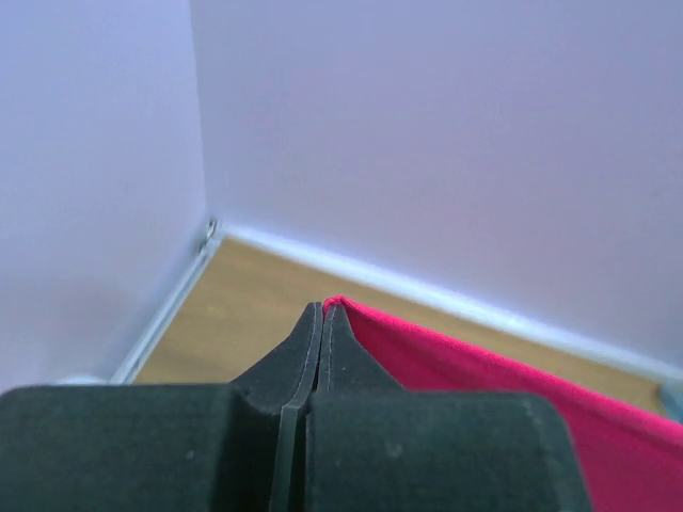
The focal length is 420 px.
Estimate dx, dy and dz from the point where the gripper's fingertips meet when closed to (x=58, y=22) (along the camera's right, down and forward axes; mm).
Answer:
(-234, -219, 198)

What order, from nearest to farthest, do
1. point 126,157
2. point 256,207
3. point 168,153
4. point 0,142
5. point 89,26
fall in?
point 0,142 < point 89,26 < point 126,157 < point 168,153 < point 256,207

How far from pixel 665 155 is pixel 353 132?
39.9 cm

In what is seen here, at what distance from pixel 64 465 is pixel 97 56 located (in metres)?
0.48

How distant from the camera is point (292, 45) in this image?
0.53 meters

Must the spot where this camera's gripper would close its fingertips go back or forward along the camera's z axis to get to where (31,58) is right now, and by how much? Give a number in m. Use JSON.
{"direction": "forward", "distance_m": 0.184}

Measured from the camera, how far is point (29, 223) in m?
0.39

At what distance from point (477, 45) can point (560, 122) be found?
0.14 m

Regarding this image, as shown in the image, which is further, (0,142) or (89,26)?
(89,26)

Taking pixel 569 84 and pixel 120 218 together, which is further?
pixel 120 218

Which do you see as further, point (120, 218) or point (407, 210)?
point (407, 210)

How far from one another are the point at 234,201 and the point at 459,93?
0.43 m

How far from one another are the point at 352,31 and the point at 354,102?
0.09 meters

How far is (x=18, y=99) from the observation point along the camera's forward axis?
33.5 centimetres

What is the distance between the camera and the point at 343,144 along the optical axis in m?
0.62

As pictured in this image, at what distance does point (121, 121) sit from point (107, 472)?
1.717ft

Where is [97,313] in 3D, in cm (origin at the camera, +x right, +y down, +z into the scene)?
(-32.5, 6.9, 54.7)

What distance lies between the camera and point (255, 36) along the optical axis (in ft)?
1.74

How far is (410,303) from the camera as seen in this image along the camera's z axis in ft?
2.53

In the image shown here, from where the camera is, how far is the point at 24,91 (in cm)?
33.7

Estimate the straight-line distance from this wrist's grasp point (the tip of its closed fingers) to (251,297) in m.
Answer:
0.59

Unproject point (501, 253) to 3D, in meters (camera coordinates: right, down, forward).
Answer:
(0.261, -0.013, 0.695)

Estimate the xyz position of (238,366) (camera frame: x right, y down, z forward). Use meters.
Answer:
(-0.160, 0.160, 0.632)

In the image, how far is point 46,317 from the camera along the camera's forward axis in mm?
452

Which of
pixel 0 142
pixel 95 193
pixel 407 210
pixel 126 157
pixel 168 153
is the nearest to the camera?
pixel 0 142

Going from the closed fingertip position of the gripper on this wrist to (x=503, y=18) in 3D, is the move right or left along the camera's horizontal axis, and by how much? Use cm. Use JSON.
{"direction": "right", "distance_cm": 17.9}

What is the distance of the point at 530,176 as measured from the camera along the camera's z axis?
58.0 cm
